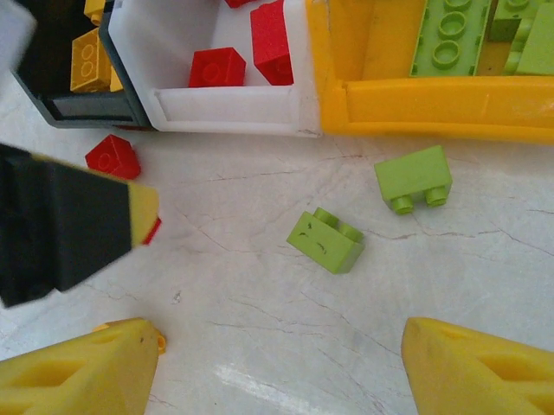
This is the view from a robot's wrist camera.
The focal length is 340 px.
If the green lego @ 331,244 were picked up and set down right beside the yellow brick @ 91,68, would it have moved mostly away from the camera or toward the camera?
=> away from the camera
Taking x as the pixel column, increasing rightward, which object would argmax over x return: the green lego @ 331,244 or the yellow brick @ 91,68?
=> the green lego
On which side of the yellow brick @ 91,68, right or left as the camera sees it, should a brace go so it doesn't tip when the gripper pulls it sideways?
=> right
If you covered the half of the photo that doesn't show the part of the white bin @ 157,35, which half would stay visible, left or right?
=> left
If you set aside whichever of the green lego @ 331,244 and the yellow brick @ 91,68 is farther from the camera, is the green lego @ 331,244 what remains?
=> yes
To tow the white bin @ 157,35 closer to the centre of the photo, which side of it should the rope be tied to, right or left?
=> right
